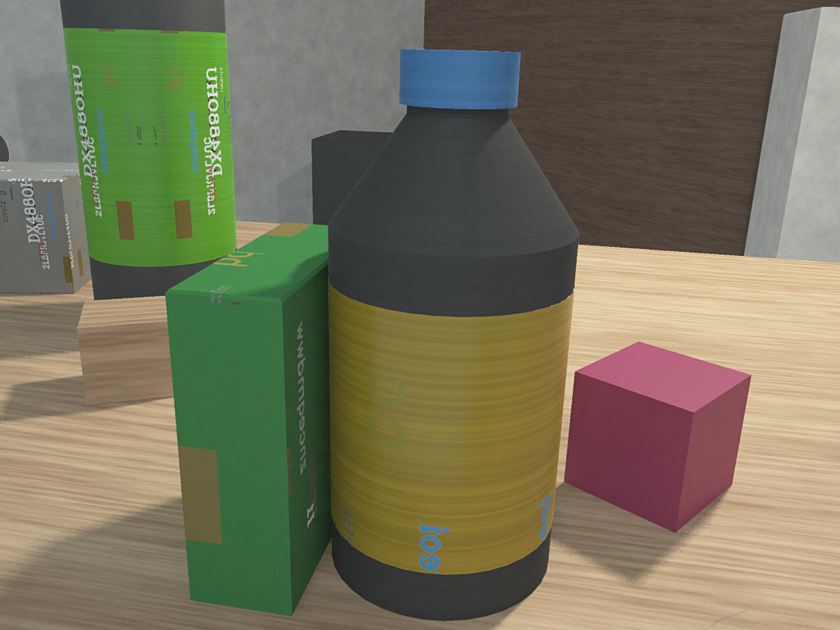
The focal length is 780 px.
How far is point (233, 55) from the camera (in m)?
3.16
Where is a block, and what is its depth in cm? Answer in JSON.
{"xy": [655, 432], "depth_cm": 24.9}
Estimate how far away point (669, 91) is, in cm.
263.1
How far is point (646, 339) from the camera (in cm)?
42.2
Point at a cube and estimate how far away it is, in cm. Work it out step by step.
Pixel: (124, 350)
Edges: (120, 299), (128, 400)
Size in pixels = √((128 − 120)² + (400 − 299)²) = 101 px
Real size ≈ 4.6 cm
Distance from the camera = focal length × real size / size in pixels = 780 × 4.6 / 101 = 35.5 cm
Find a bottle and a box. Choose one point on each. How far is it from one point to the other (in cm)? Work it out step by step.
Bottle: at (448, 350), depth ≈ 18.5 cm
Box: at (255, 418), depth ≈ 19.2 cm
Gap across the image ≈ 5.0 cm
Depth gap = 19.2 − 18.5 = 0.7 cm
Distance = √(gap across the image² + depth gap²) = √(5.0² + 0.7²) = 5.0 cm
